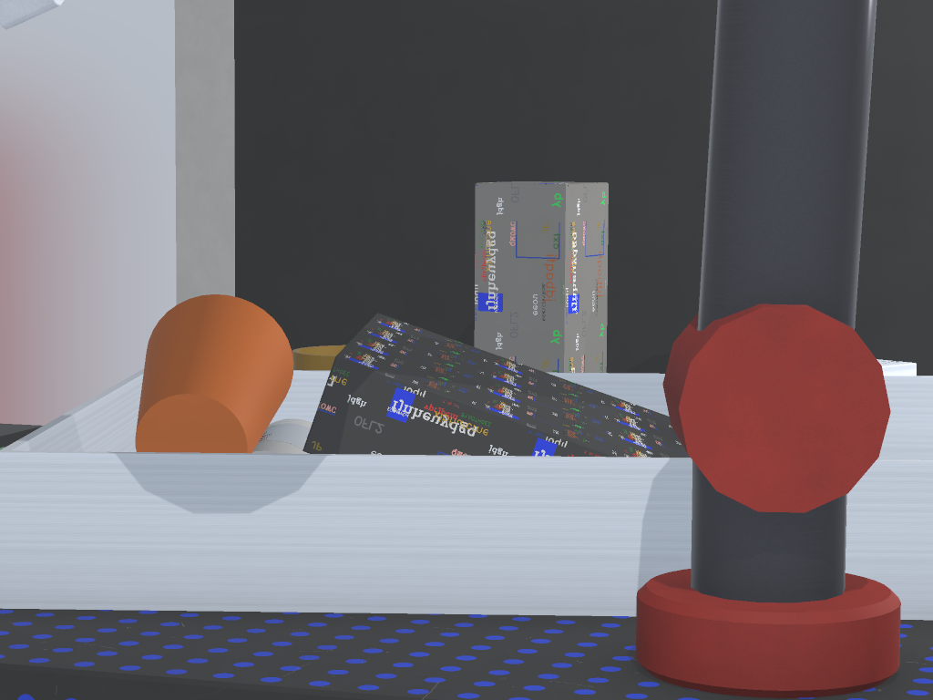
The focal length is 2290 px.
- I'm trying to tell which is farther from the camera, pixel [162, 450] or the box seen at [542, 273]. Answer in a sentence.
- Looking at pixel [162, 450] and the box seen at [542, 273], the one further back is the box seen at [542, 273].
- So how far away from us is the cup seen at [212, 377] in this picture? Answer in a sentence.
- The cup seen at [212, 377] has a depth from the camera of 113 centimetres.
- What's the depth of pixel [97, 413] in this frame? Answer in a sentence.
- Pixel [97, 413] sits 130 centimetres from the camera.
- What's the distance from my viewpoint to pixel [374, 416]? Answer in a sentence.
- From the viewpoint of this photo, pixel [374, 416] is 113 centimetres away.
